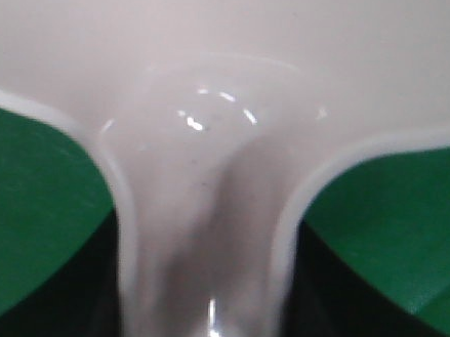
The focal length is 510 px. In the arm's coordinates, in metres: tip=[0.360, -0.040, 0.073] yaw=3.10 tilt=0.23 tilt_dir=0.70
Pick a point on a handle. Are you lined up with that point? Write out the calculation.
Handle: pixel (201, 269)
Going straight down, the gripper lands at: (202, 230)
Error right in the image ≈ 0.003 m
Error up in the image ≈ 0.010 m, after correcting for the viewing angle (in raw pixels, the point is below the landing spot)
Image right, in the arm's axes = (cos(yaw), sin(yaw)) = (cos(3.10), sin(3.10)) = (-0.999, 0.042)
Image up, in the arm's axes = (-sin(yaw), cos(yaw)) = (-0.042, -0.999)
Move = error right · image right + error up · image up = 0.003 · (-0.999, 0.042) + 0.010 · (-0.042, -0.999) = (-0.003, -0.010) m
Target = tip + move = (0.360, -0.040) + (-0.003, -0.010) = (0.357, -0.050) m
Length of the move = √((-0.003)² + (-0.010)²) = 0.010 m
Lined up (within 0.02 m)? 0.010 < 0.02, so yes
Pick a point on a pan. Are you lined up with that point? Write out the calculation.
Pan: pixel (216, 3)
Going straight down, the gripper lands at: (202, 230)
Error right in the image ≈ -0.003 m
Error up in the image ≈ 0.044 m
Image right, in the arm's axes = (cos(yaw), sin(yaw)) = (cos(3.10), sin(3.10)) = (-0.999, 0.042)
Image up, in the arm's axes = (-sin(yaw), cos(yaw)) = (-0.042, -0.999)
Move = error right · image right + error up · image up = -0.003 · (-0.999, 0.042) + 0.044 · (-0.042, -0.999) = (0.001, -0.044) m
Target = tip + move = (0.360, -0.040) + (0.001, -0.044) = (0.361, -0.084) m
Length of the move = √(0.001² + (-0.044)²) = 0.044 m
Lined up (within 0.02 m)? 0.044 ≥ 0.02, so no
